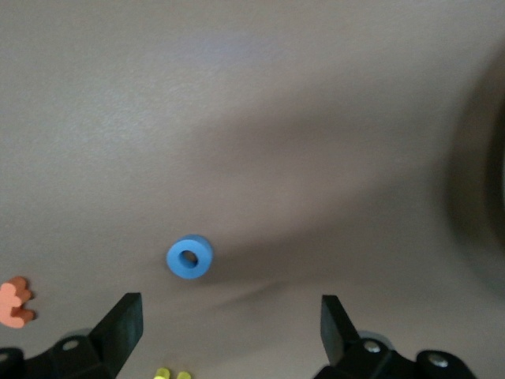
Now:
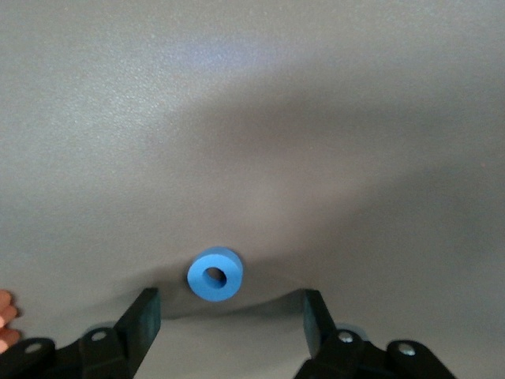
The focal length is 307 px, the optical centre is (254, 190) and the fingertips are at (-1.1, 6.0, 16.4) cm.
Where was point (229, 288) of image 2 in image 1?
[201, 267]
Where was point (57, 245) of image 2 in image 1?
[61, 238]
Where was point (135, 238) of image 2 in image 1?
[124, 230]
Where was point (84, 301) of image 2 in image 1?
[85, 284]
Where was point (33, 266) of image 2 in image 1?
[43, 255]
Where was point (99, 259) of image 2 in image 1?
[96, 248]
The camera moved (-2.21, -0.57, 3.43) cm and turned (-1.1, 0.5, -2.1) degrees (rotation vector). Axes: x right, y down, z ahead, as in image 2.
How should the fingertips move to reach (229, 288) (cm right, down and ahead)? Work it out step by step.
In image 1: (201, 267)
Lens distortion: small
Corrected for the turn = (201, 267) rotated by (1.1, -0.5, 2.1) degrees = (196, 259)
Shift in x = 196 - 229 = -33 px
Pixels from centre = 196 - 254 = -58 px
Depth = (focal length * move right - pixels from centre * move ahead) / shift = (307 * (-2.21) - (-58) * 3.43) / (-33) = (-678.47 - (-198.94)) / (-33) = -479.53 / (-33) = 14.5 cm
Right of the camera = (x - centre x) * depth / focal length = (229 - 254) * 14.5 / 307 = -1.2 cm
Down from the camera = (y - centre y) * depth / focal length = (288 - 190) * 14.5 / 307 = 4.6 cm
Offset = (right, down, depth) - fingertips = (-1.2, 4.6, 14.5) - (-1.1, 6.0, 16.4) = (-0.1, -1.4, -1.9) cm
Is that point where the fingertips would close? maybe
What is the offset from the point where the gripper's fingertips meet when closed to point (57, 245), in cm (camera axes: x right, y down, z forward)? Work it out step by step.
In image 1: (61, 238)
Lens distortion: small
Corrected for the turn = (61, 238) rotated by (1.1, -0.5, 2.1) degrees = (56, 225)
Shift in y = 225 - 245 = -20 px
Pixels from centre = 225 - 190 = 35 px
Depth = (focal length * move down - pixels from centre * move ahead) / shift = (307 * (-0.57) - 35 * 3.43) / (-20) = (-174.99 - 120.05) / (-20) = -295.04 / (-20) = 14.8 cm
Right of the camera = (x - centre x) * depth / focal length = (57 - 254) * 14.8 / 307 = -9.5 cm
Down from the camera = (y - centre y) * depth / focal length = (245 - 190) * 14.8 / 307 = 2.7 cm
Offset = (right, down, depth) - fingertips = (-9.5, 2.7, 14.8) - (-1.1, 6.0, 16.4) = (-8.4, -3.3, -1.6) cm
Is that point where the fingertips would close? no
